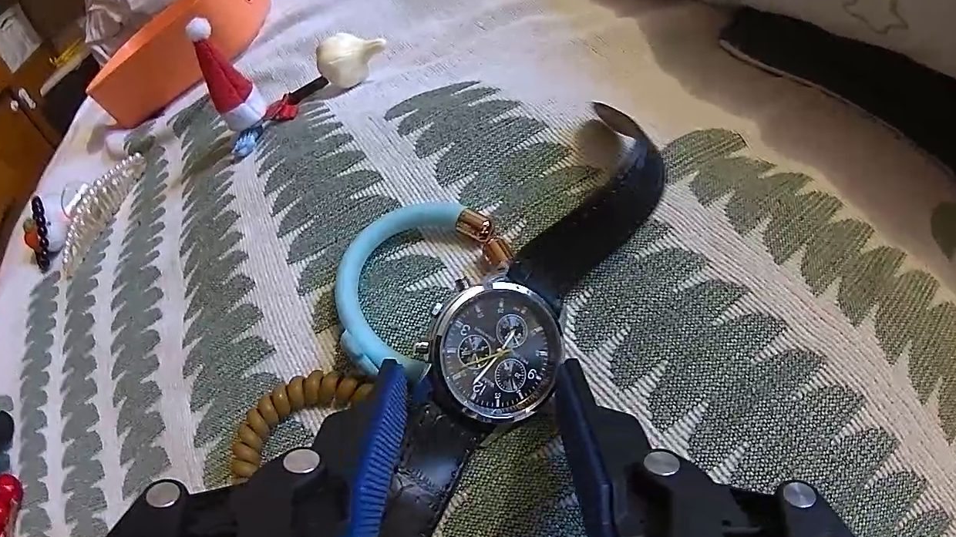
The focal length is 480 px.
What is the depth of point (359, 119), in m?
0.209
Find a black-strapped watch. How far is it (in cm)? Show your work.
Position in the image: (493, 348)
Opposite edges: (423, 340), (541, 406)
Span in the image = sqrt((541 - 423)^2 + (406 - 340)^2) = 135 px
True span: about 3.5 cm
Distance = focal length * true span / span in the image = 480 * 3.5 / 135 = 12.4 cm
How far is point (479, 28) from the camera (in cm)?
25.8
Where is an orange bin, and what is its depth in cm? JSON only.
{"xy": [154, 66], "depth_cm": 32.4}
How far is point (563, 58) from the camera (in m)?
0.218
